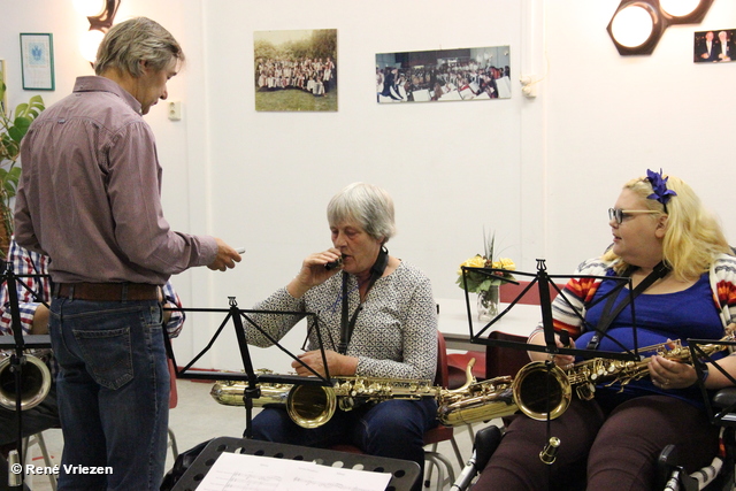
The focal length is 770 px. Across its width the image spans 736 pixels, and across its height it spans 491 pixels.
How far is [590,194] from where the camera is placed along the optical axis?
167 inches

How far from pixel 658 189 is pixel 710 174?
1.75 m

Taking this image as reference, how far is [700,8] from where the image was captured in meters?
3.91

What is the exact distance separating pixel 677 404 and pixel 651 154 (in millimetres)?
2185

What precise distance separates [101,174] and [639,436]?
1607 millimetres

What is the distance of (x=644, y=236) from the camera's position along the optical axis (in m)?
2.47

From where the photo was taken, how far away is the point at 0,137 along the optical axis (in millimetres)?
4867

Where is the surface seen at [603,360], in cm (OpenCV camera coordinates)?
(72, 35, 238)

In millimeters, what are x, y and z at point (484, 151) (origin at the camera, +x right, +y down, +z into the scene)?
(666, -538, 4402)

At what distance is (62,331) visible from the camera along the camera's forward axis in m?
2.12

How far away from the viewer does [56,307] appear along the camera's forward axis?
213 centimetres

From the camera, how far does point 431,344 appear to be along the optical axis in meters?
2.58

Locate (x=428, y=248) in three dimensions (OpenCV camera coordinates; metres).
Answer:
(0.36, 0.02, 4.60)

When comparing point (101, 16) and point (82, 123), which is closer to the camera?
point (82, 123)

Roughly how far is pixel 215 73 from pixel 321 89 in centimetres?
71

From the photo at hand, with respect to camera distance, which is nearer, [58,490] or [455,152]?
[58,490]

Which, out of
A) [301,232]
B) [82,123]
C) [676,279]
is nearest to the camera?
[82,123]

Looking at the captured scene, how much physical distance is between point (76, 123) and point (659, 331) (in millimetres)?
1807

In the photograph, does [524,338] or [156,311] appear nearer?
[156,311]

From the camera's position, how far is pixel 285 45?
469cm

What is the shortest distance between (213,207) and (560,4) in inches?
95.6

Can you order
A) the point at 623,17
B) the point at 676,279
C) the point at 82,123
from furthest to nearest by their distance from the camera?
the point at 623,17 → the point at 676,279 → the point at 82,123

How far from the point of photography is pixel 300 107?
471cm
